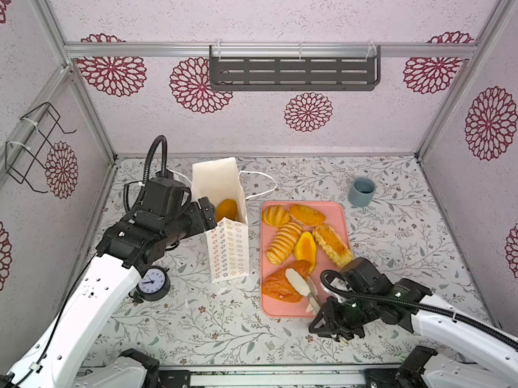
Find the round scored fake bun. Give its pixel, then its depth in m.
(276, 216), 1.018 m
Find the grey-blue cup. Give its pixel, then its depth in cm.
(361, 193), 104.5 cm
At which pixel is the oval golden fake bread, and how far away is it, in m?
(304, 215), 1.012 m
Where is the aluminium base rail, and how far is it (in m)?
(383, 386), 0.750 m
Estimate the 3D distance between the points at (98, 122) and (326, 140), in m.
0.822
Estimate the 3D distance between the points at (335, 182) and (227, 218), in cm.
55.5
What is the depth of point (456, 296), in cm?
89.8
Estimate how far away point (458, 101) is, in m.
1.069
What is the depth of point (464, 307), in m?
0.878
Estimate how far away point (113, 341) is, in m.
0.823
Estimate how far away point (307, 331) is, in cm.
84.1
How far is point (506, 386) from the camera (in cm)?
51.5
